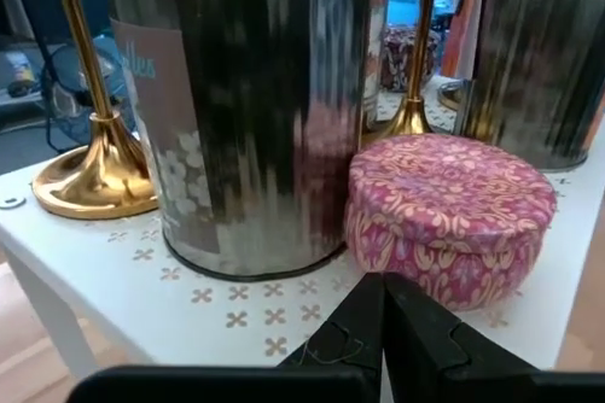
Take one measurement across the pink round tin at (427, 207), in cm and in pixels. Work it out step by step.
True size ≈ 6.1 cm
Opposite edges: (350, 173), (536, 256)
Size in the image = √((536 - 350)² + (256 - 173)²) = 204 px
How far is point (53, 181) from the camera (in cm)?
16.7
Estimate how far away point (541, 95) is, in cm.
18.6
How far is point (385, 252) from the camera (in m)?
0.113
